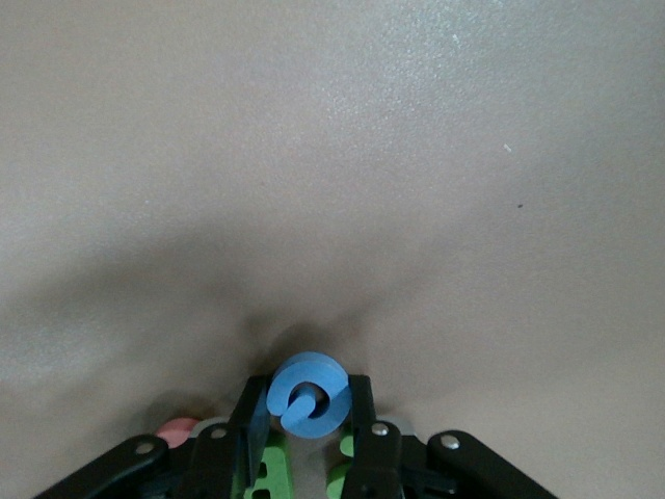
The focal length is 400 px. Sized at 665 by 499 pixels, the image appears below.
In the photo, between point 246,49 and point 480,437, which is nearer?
point 246,49

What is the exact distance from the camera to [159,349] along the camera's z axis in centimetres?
15.4

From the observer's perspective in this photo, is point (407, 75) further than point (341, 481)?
No

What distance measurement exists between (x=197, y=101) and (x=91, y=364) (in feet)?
0.355

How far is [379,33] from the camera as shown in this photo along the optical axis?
136mm

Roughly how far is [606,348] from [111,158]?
0.657ft

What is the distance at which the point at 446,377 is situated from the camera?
0.158 m

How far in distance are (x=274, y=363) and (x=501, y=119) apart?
12.3 centimetres

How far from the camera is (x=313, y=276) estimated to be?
0.150 m

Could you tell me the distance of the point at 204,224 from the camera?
146 mm

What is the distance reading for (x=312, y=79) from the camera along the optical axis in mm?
138

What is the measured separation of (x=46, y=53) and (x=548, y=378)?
0.219m

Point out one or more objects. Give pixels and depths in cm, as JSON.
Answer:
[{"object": "pink letter", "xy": [179, 427], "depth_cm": 15.5}, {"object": "round blue letter", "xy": [310, 394], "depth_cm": 15.0}]

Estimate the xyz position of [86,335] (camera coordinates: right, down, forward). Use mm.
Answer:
(-95, 32, 153)

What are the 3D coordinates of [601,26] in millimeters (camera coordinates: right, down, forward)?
(91, -77, 137)

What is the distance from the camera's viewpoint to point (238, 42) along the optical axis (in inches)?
5.34

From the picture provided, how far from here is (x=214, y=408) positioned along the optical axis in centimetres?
15.9
